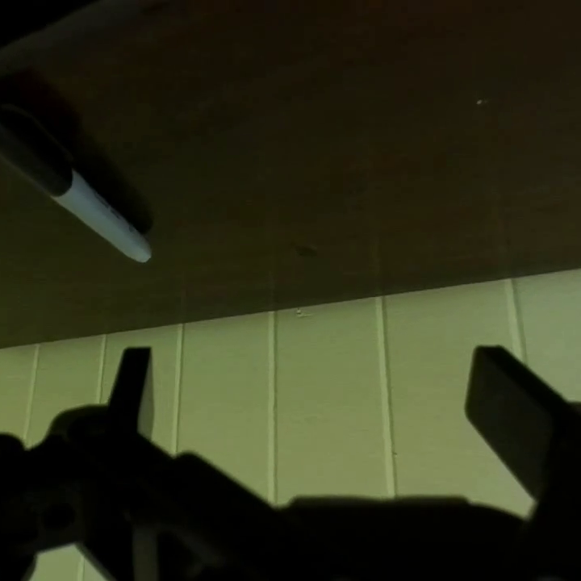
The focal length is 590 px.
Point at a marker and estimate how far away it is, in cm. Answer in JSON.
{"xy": [9, 130], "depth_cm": 21.4}
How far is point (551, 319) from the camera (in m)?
0.345
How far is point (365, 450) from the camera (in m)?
0.378
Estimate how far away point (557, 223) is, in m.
0.294
